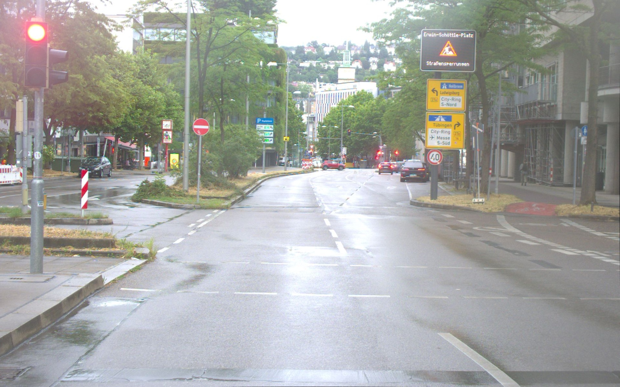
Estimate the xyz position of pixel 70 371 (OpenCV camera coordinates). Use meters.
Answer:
(-1.83, 1.39, 8.50)

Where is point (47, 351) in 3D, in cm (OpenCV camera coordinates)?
(-221, 137, 939)

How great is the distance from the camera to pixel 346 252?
790 inches

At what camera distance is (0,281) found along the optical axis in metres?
12.8

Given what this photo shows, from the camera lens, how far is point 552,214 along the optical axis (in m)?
36.4

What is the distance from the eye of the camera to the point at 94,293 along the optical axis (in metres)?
12.4

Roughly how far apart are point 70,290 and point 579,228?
809 inches

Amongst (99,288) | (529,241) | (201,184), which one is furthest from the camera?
(201,184)

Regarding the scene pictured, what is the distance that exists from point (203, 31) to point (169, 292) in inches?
1496

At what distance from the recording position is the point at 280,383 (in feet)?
25.8

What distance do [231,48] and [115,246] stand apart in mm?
41367

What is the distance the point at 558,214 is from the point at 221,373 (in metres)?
29.6

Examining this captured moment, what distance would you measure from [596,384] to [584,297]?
576cm

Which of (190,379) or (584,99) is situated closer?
(190,379)

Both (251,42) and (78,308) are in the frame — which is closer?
(78,308)

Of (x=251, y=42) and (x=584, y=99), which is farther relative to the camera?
(x=584, y=99)

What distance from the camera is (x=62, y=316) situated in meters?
10.8

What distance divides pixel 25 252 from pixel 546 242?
12.3 m

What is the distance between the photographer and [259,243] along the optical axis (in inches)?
874

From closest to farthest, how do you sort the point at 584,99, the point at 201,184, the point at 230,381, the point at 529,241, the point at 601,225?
the point at 230,381 < the point at 529,241 < the point at 601,225 < the point at 201,184 < the point at 584,99

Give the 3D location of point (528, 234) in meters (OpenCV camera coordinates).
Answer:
(5.46, 1.10, 27.45)

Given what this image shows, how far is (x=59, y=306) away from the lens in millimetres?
10967

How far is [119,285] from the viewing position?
1394 cm
